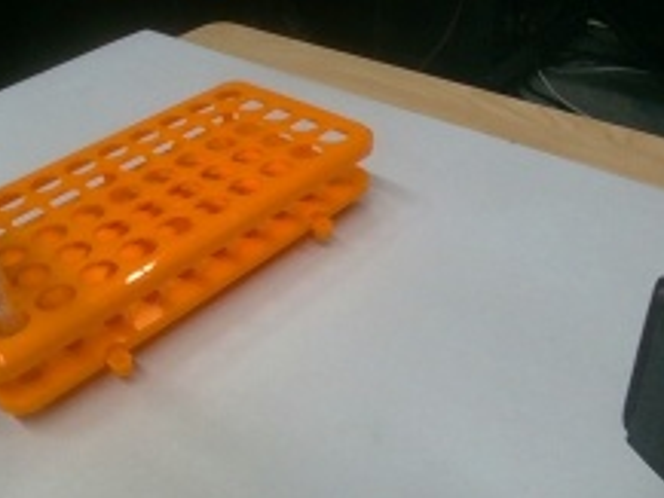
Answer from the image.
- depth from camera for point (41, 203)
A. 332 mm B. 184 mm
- A. 332 mm
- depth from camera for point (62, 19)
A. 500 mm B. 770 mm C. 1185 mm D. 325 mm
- C. 1185 mm
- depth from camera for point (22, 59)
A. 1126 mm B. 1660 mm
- A. 1126 mm
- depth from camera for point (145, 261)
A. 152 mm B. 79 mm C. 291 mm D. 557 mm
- C. 291 mm
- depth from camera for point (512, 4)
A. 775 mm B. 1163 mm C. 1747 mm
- C. 1747 mm
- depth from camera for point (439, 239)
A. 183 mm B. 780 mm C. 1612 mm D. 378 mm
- D. 378 mm
